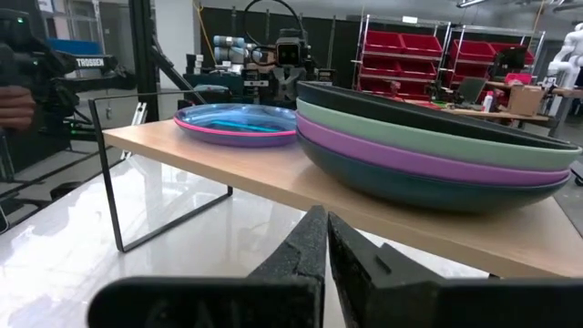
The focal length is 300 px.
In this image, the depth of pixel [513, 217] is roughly 18.8 centimeters.
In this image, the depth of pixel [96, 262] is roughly 32.3 centimeters.
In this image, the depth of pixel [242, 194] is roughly 50.5 centimeters.
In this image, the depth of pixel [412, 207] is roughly 18.9 centimeters.
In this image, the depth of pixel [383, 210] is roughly 18.3 centimeters.
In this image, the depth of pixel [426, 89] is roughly 358.4 centimeters.
